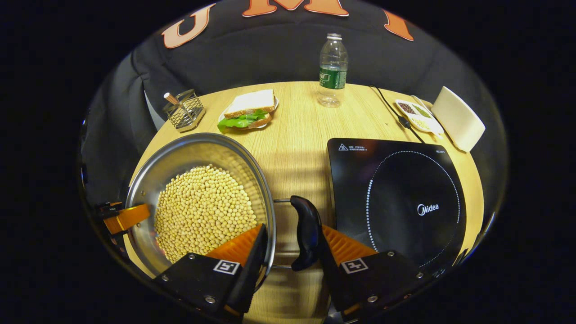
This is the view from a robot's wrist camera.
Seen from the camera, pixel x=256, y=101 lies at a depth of 27.9 centimetres.
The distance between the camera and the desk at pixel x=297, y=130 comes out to 27.5 centimetres.
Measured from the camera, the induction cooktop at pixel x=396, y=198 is 13.3 centimetres away.
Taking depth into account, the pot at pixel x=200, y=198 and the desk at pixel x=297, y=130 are 22.1 centimetres apart.
